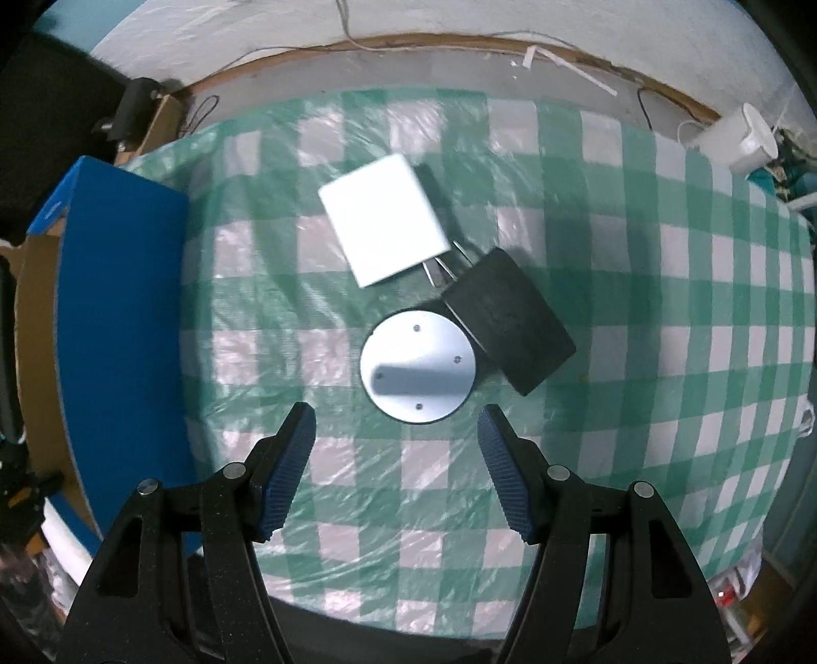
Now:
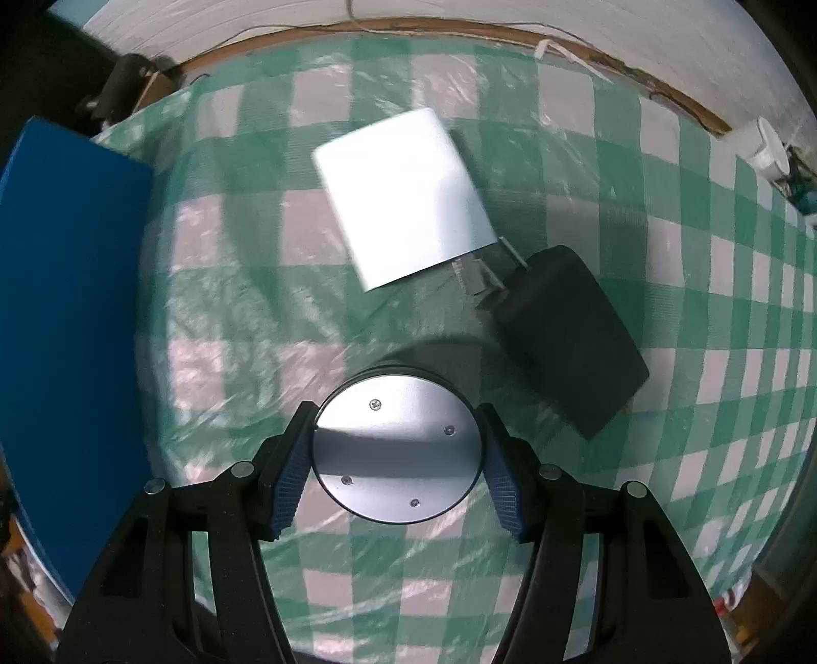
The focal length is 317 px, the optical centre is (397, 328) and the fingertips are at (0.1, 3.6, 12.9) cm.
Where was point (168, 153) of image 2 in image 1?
[201, 184]
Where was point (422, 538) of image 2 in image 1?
[415, 489]
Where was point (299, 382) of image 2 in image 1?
[316, 358]
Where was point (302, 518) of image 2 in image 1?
[316, 474]
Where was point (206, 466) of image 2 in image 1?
[240, 431]
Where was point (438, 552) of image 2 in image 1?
[430, 502]
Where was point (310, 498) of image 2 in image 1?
[323, 455]
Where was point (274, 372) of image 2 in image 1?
[297, 352]
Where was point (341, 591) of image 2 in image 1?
[349, 543]
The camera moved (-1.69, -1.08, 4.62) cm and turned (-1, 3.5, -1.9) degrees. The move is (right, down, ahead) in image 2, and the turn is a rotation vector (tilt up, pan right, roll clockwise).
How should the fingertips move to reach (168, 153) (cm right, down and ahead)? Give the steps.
Match in image 1: (201, 184)
Lens distortion: too large to triangulate
Estimated depth ≈ 13.8 cm
Right of the camera ≈ -14.6 cm
Down from the camera ≈ -11.1 cm
From the fingertips = (right, down, depth) - fingertips = (-14.6, -11.1, 13.8) - (0.1, 3.6, 12.9) = (-14.7, -14.7, 0.9) cm
Between the fingers? no
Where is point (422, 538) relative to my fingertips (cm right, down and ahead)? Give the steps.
Match in image 1: (415, 489)
Lens distortion: too large to triangulate
Estimated depth ≈ 13.7 cm
Right of the camera ≈ 1.3 cm
Down from the camera ≈ 10.8 cm
From the fingertips = (right, down, depth) - fingertips = (1.3, 10.8, 13.7) - (0.1, 3.6, 12.9) = (1.2, 7.2, 0.8) cm
Between the fingers? no
